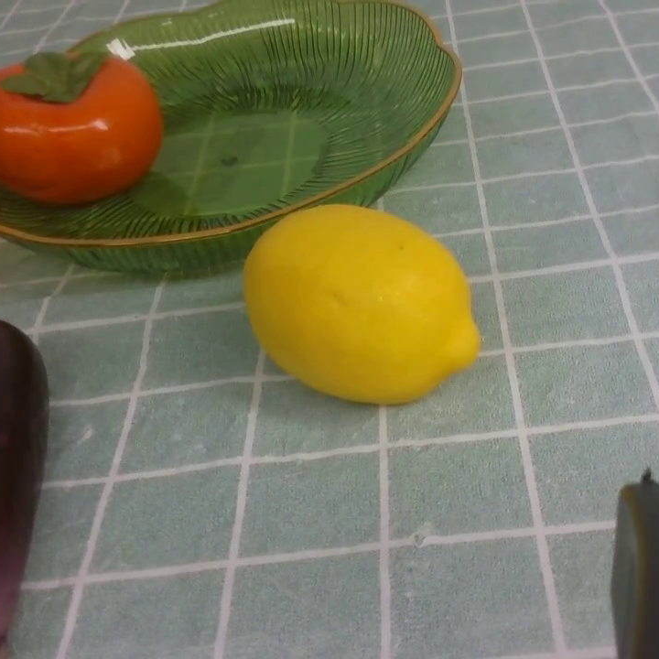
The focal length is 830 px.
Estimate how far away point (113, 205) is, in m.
0.426
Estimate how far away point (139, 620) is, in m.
0.254
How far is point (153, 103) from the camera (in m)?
0.417
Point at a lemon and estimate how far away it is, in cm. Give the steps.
Location: (355, 282)
Edge pixels: (252, 328), (467, 281)
Size in pixels = sqrt((467 - 252)^2 + (328 - 281)^2) = 220 px
Physical size: about 7.6 cm
Distance = focal length * physical size / size in pixels = 830 * 7.6 / 220 = 28.7 cm
